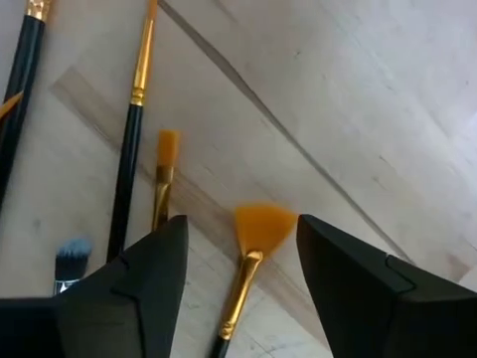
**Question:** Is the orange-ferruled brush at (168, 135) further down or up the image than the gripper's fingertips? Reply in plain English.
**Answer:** In the image, the orange-ferruled brush at (168, 135) appears further up.

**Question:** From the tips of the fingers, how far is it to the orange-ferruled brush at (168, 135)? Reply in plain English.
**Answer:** The distance separating the orange-ferruled brush at (168, 135) from the fingertips is 4.1cm.

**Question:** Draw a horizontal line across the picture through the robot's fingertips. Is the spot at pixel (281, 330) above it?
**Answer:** No.

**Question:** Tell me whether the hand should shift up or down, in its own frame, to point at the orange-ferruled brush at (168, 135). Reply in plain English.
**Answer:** For pointing at the orange-ferruled brush at (168, 135), the required vertical shift in the gripper frame is up.

